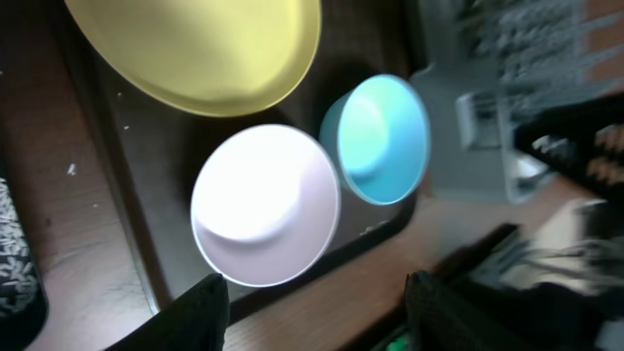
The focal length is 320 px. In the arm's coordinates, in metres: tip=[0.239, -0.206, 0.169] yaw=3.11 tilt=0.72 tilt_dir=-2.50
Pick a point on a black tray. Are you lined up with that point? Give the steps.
Black tray: pixel (157, 141)
Going straight down, the gripper lands at: (192, 217)
Error right in the picture: about -0.018 m
Error up in the picture: about 0.051 m
Picture right, in the arm's axes = (cos(yaw), sin(yaw)) = (cos(3.11), sin(3.11)) = (-1.000, 0.032)
Picture up, in the arm's axes = (-sin(yaw), cos(yaw)) = (-0.032, -1.000)
Move = error right * picture right + error up * picture up = -0.018 * (-1.000, 0.032) + 0.051 * (-0.032, -1.000) = (0.016, -0.052) m
Target = tip + move = (0.239, -0.206) + (0.016, -0.052) = (0.255, -0.258) m
Length of the move = sqrt(0.016^2 + (-0.052)^2) = 0.054 m
Lined up (within 0.02 m)? 0.054 >= 0.02, so no
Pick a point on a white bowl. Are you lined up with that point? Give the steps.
White bowl: pixel (265, 203)
Going straight down, the gripper lands at: (192, 217)
Error right in the picture: about 0.069 m
Error up in the picture: about 0.002 m
Picture right, in the arm's axes = (cos(yaw), sin(yaw)) = (cos(3.11), sin(3.11)) = (-1.000, 0.032)
Picture up, in the arm's axes = (-sin(yaw), cos(yaw)) = (-0.032, -1.000)
Move = error right * picture right + error up * picture up = 0.069 * (-1.000, 0.032) + 0.002 * (-0.032, -1.000) = (-0.069, 0.000) m
Target = tip + move = (0.239, -0.206) + (-0.069, 0.000) = (0.170, -0.206) m
Length of the move = sqrt((-0.069)^2 + 0.000^2) = 0.069 m
Lined up (within 0.02 m)? 0.069 >= 0.02, so no
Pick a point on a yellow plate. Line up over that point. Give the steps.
Yellow plate: pixel (215, 55)
Going straight down, the gripper lands at: (192, 217)
Error right in the picture: about 0.024 m
Error up in the picture: about 0.122 m
Picture right, in the arm's axes = (cos(yaw), sin(yaw)) = (cos(3.11), sin(3.11)) = (-1.000, 0.032)
Picture up, in the arm's axes = (-sin(yaw), cos(yaw)) = (-0.032, -1.000)
Move = error right * picture right + error up * picture up = 0.024 * (-1.000, 0.032) + 0.122 * (-0.032, -1.000) = (-0.028, -0.121) m
Target = tip + move = (0.239, -0.206) + (-0.028, -0.121) = (0.211, -0.327) m
Length of the move = sqrt((-0.028)^2 + (-0.121)^2) = 0.124 m
Already lined up (within 0.02 m)? 0.124 >= 0.02, so no
